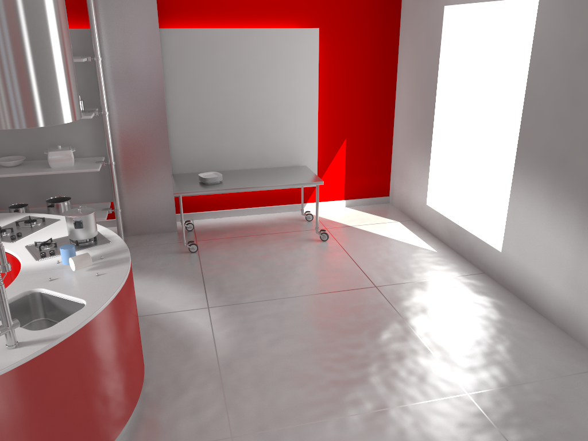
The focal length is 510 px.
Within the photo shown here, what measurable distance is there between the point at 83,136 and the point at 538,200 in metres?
4.42

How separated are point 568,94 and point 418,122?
2.29 meters

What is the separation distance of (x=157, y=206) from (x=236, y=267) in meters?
1.38

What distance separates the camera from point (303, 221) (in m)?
6.20

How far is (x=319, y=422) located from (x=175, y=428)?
33.1 inches

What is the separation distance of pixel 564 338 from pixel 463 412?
127 cm

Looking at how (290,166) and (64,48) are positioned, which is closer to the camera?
(64,48)

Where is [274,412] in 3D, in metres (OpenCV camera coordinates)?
(-0.12, 1.16, 3.08)

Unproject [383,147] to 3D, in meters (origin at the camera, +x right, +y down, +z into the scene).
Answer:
(1.16, -0.94, 6.56)

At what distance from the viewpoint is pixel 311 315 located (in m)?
4.14

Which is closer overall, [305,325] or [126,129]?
[305,325]

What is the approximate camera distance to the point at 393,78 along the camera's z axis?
628cm

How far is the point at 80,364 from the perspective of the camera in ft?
7.92

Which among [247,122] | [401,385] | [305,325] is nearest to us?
[401,385]

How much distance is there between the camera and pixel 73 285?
2753mm

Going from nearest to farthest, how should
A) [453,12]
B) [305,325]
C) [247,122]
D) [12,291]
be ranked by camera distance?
[12,291], [305,325], [453,12], [247,122]

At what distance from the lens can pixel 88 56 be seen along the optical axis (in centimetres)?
504

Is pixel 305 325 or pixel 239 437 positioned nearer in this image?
pixel 239 437

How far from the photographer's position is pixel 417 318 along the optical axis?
4079 millimetres

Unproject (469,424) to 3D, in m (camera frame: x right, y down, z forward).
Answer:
(1.03, 1.19, 2.99)

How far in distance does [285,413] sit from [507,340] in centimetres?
182

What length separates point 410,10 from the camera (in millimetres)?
5809

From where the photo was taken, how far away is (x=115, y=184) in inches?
207
